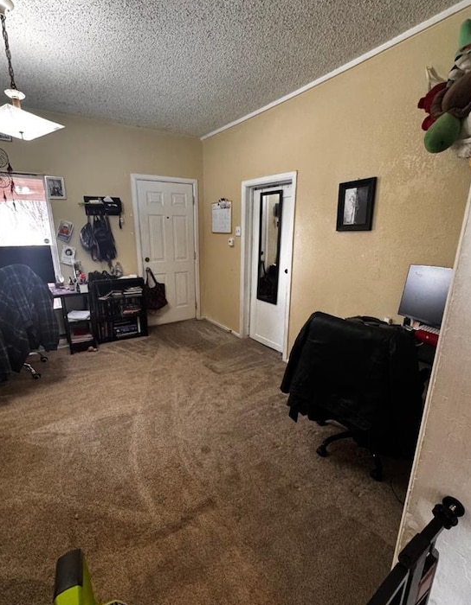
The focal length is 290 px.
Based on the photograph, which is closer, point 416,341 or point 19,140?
point 416,341

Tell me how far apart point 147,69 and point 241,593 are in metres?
3.46

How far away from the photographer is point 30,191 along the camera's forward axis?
3296mm

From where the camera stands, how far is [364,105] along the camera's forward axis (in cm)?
232

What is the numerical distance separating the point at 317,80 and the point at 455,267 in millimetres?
2689

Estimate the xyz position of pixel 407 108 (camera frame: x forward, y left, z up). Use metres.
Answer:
(2.09, -1.15, 1.31)

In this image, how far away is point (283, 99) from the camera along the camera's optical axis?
9.71 feet

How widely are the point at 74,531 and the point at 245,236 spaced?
10.4 ft

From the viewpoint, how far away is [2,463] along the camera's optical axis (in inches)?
69.6

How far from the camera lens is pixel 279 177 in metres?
3.12

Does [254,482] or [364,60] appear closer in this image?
[254,482]

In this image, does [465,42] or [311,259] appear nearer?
[465,42]

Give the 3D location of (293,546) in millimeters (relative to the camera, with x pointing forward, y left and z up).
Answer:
(1398, -272, -1175)

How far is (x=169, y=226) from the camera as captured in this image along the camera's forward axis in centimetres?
425

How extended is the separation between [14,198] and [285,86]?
3.10m

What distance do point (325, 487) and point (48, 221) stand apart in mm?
3853

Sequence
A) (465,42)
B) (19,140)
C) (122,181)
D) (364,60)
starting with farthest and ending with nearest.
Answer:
1. (122,181)
2. (19,140)
3. (364,60)
4. (465,42)

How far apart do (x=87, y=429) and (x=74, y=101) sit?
3231 mm

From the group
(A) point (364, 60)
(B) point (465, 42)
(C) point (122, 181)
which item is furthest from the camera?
(C) point (122, 181)

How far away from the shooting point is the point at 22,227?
10.8 ft

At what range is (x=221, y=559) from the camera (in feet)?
4.34

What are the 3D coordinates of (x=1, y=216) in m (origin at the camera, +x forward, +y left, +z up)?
(3.18, 2.65, 0.97)

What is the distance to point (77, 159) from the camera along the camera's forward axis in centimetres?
346
